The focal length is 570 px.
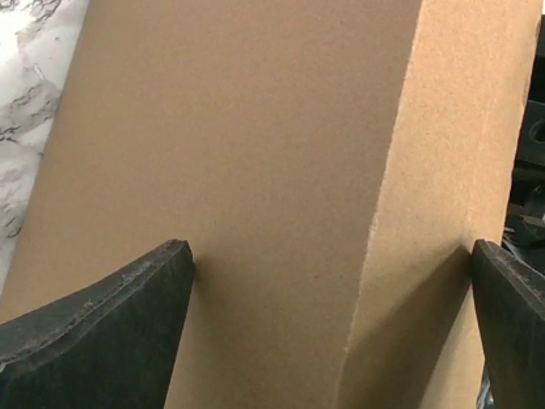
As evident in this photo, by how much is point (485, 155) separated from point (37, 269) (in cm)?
17.0

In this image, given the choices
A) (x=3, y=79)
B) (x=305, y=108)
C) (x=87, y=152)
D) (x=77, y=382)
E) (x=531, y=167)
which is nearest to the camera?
(x=77, y=382)

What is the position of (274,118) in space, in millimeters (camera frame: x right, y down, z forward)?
(1, -22, 145)

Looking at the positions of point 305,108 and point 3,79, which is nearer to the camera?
point 305,108

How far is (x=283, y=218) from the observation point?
0.13 meters

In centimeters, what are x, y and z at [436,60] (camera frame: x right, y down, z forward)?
(3.8, -3.3, 12.6)

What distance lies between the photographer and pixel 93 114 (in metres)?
0.22

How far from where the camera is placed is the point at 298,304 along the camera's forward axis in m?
0.12

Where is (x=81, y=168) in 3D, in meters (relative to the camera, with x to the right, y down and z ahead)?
(-0.069, -0.013, 0.220)

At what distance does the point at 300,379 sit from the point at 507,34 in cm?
10.6

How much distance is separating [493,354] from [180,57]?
0.425 feet

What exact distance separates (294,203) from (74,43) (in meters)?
0.17

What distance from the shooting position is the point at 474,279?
13.7 cm

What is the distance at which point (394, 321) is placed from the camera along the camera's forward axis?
12.3 centimetres

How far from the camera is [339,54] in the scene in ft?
0.44

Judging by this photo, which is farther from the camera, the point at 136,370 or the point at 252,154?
the point at 252,154

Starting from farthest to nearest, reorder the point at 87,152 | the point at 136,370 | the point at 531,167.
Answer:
1. the point at 87,152
2. the point at 531,167
3. the point at 136,370

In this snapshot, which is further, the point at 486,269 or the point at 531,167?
the point at 531,167

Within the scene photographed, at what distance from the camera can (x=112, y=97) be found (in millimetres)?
216

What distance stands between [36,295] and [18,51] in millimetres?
100

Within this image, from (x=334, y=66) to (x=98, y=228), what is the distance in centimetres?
10.4

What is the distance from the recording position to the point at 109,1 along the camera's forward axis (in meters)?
0.24

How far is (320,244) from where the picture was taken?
125mm
